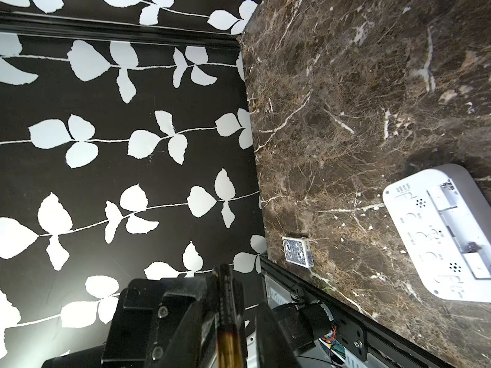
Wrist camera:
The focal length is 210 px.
From the fingertips, the distance to the white alarm comes to 0.280 m.
